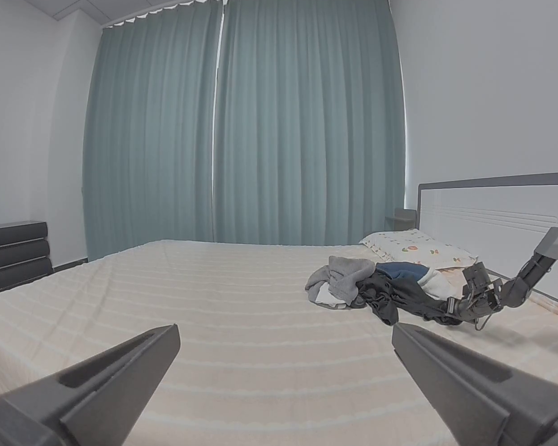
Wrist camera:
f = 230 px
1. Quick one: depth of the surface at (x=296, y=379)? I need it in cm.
40.4 centimeters
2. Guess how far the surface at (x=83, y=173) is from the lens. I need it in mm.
2100 millimeters
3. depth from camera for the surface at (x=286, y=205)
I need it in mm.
1965 millimeters
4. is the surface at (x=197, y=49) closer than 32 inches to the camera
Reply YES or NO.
NO
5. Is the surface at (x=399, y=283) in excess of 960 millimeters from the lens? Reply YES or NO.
NO
